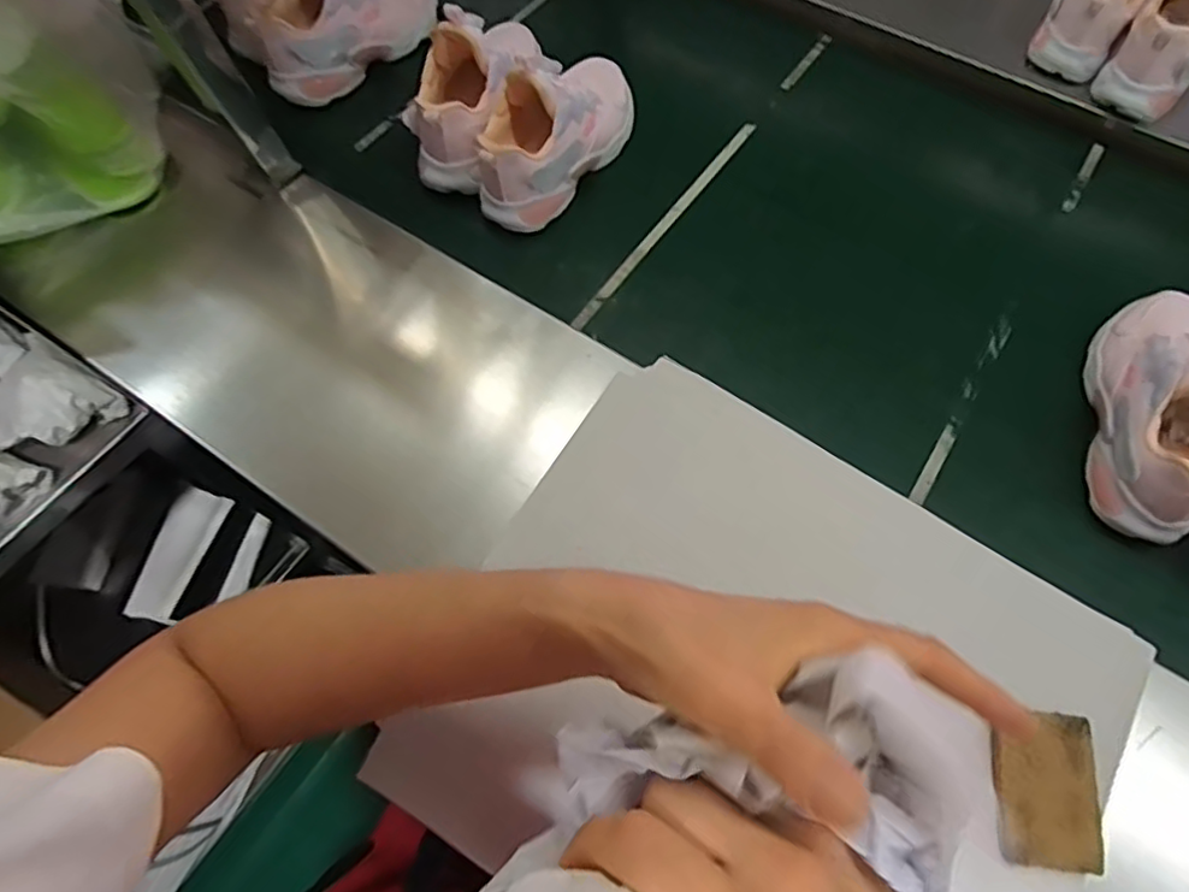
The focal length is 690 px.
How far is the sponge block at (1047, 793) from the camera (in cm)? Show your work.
Edges: (1040, 711), (1055, 871)
Physical size parallel to the image plane: about 8.5 cm
Size in the image = sqrt((1055 - 1040)^2 + (871 - 711)^2) = 161 px
Depth = focal length * physical size / size in the image = 690 * 8.5 / 161 = 36.4 cm
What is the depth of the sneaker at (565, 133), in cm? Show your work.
Edges: (531, 65), (531, 233)
Physical size parallel to the image plane: about 16.1 cm
Size in the image = 233 - 65 = 168 px
Depth = focal length * physical size / size in the image = 690 * 16.1 / 168 = 66.1 cm
